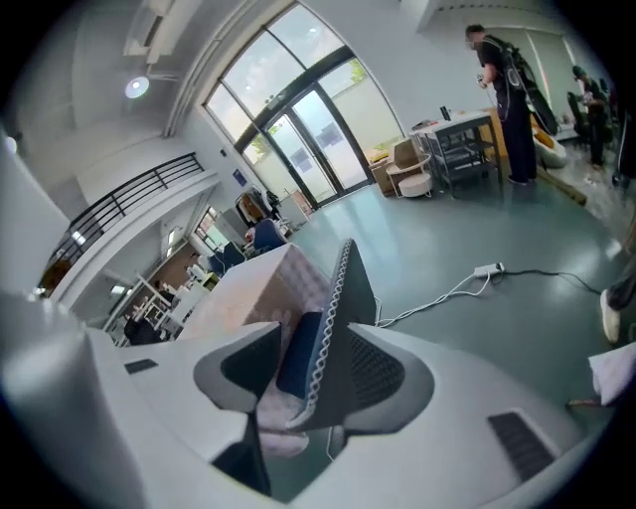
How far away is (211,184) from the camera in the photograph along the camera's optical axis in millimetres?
3644

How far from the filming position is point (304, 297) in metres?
0.652

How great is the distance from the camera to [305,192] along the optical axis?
12.298 ft

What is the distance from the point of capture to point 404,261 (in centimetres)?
117.0

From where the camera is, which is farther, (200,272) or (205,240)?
(205,240)

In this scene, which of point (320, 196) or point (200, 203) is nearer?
point (320, 196)

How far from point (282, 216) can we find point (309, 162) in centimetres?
150.5

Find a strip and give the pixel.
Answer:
(488, 268)

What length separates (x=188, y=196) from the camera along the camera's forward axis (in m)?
3.057

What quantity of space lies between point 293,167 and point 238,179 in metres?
1.636

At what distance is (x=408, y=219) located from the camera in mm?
1541

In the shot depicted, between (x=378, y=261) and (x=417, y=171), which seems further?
(x=417, y=171)

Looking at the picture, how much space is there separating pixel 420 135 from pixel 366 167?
1.598m

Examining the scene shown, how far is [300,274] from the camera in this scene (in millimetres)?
671

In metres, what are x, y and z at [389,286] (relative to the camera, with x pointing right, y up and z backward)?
(0.562, -0.265, -1.084)

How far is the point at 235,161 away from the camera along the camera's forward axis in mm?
3380

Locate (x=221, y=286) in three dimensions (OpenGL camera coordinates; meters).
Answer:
(-0.597, -0.213, -0.834)

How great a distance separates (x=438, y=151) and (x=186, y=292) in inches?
135.00
